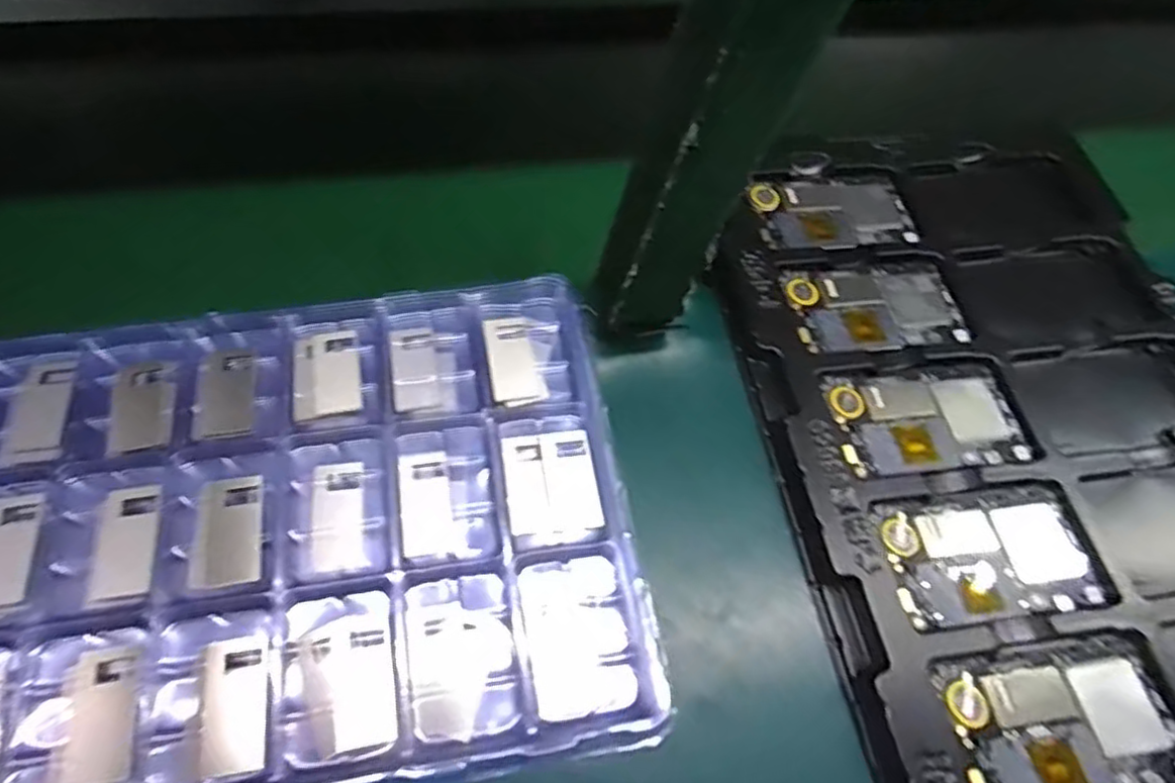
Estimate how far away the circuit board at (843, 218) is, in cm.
49.4
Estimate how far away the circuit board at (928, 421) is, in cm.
41.6
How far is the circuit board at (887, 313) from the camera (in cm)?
45.5
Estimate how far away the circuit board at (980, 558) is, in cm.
37.6
